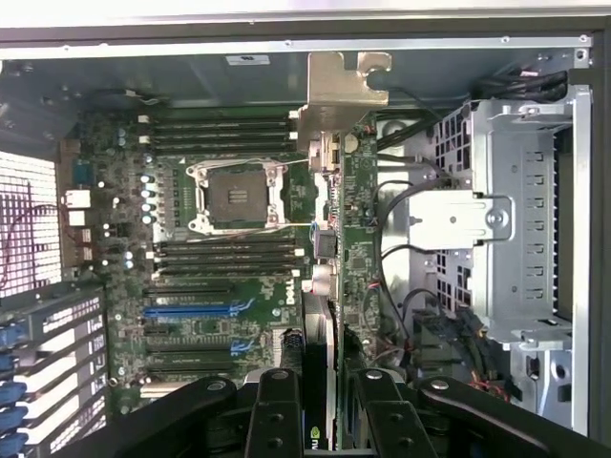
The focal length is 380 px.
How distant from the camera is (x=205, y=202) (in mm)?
383

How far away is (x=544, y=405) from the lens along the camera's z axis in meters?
0.296

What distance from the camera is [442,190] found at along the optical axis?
1.031ft

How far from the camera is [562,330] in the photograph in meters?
0.270

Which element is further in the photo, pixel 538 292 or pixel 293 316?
pixel 293 316

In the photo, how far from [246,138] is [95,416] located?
313 mm

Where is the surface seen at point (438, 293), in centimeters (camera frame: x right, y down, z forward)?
(14.0, 6.3, 39.2)

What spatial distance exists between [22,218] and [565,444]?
367mm

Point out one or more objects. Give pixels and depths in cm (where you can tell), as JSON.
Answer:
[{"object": "green motherboard", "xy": [210, 287], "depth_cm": 38.5}, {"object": "gpu", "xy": [326, 277]}, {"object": "metal drive cage", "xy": [516, 220], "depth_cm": 30.8}]

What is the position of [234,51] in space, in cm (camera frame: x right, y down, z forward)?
(-4.4, -11.4, 23.3)

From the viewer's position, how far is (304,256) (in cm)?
38.4

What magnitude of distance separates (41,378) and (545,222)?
1.397 feet

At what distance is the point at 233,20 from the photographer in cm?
23.1

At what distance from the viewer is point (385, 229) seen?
0.393m

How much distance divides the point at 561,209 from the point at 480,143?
8.7cm

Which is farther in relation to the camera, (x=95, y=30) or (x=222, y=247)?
(x=222, y=247)

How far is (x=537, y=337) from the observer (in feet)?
0.859

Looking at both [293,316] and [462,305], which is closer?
[462,305]
